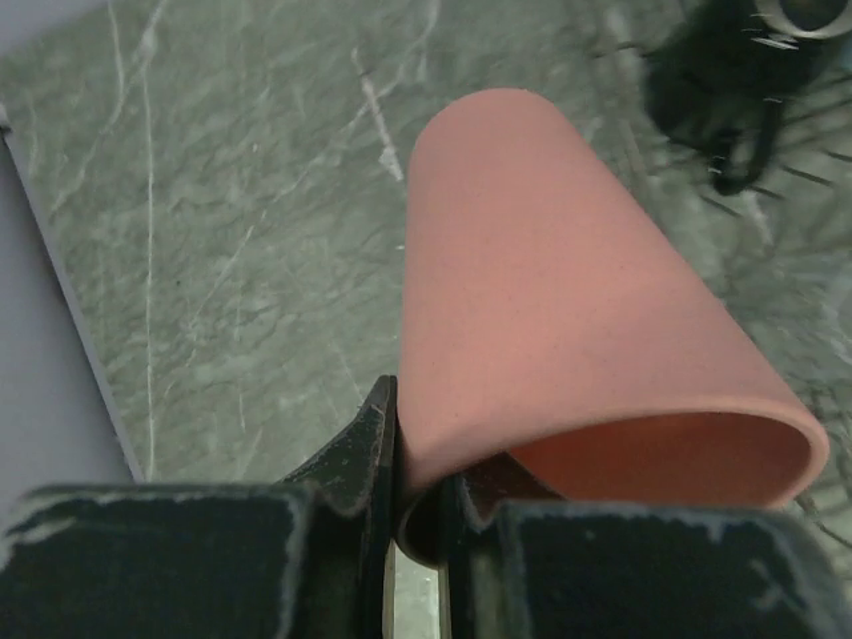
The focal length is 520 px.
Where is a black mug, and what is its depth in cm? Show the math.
Position in the image: (723, 76)
Edge pixels: (678, 28), (788, 98)
Apparent size = sqrt((788 - 678)^2 + (98 - 28)^2) = 130 px
Physical size: about 7.3 cm
Depth = focal length * physical size / apparent size = 520 * 7.3 / 130 = 29.2 cm
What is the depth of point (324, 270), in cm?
39.5
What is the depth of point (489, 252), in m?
0.11
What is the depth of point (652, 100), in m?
0.35
